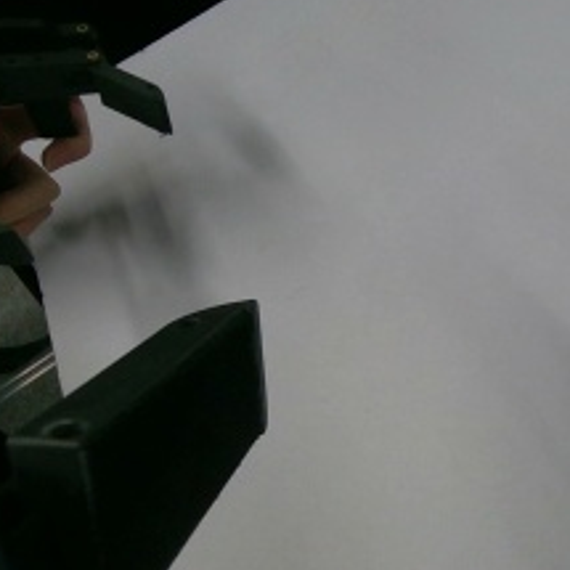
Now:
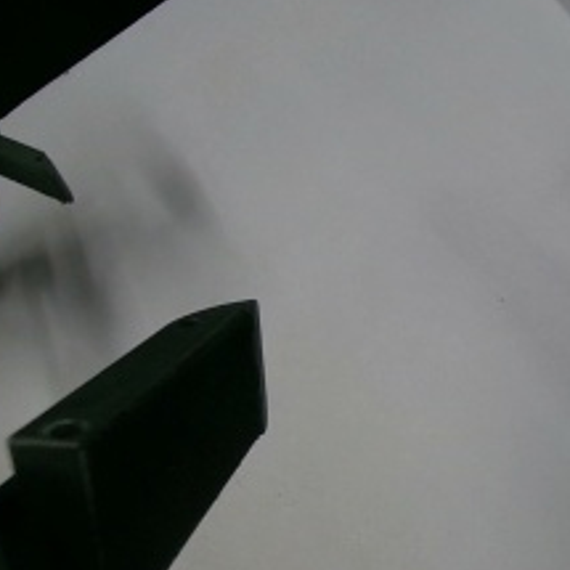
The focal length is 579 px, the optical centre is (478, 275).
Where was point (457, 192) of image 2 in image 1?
[537, 147]
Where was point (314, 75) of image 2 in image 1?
[390, 49]
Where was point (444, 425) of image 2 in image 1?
[533, 347]
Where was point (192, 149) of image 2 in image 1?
[270, 113]
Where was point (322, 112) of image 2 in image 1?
[400, 80]
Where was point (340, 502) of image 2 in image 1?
[431, 417]
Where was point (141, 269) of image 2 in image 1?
[221, 216]
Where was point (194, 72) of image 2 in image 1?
[271, 48]
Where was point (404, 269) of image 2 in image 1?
[487, 212]
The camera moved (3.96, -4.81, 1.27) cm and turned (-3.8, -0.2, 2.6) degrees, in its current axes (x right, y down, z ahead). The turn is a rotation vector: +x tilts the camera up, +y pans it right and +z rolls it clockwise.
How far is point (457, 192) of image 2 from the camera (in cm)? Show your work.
Match in image 1: (537, 147)
Lens distortion: small
Corrected for the turn = (537, 147) rotated by (3.8, 0.2, -2.6) degrees = (533, 103)
Disparity in y = 103 - 192 = -89 px
Pixels from centre = 103 - 275 = -172 px
Depth = (focal length · move down - pixels from centre · move ahead) / disparity = (579 · (-4.81) - (-172) · 1.27) / (-89) = (-2784.99 - (-218.44)) / (-89) = -2566.55 / (-89) = 28.8 cm
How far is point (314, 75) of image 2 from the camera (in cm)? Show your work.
Match in image 1: (390, 49)
Lens distortion: small
Corrected for the turn = (390, 49) rotated by (3.8, 0.2, -2.6) degrees = (378, 8)
Disparity in y = 8 - 75 = -67 px
Pixels from centre = 8 - 275 = -267 px
Depth = (focal length · move down - pixels from centre · move ahead) / disparity = (579 · (-4.81) - (-267) · 1.27) / (-67) = (-2784.99 - (-339.09)) / (-67) = -2445.9 / (-67) = 36.5 cm
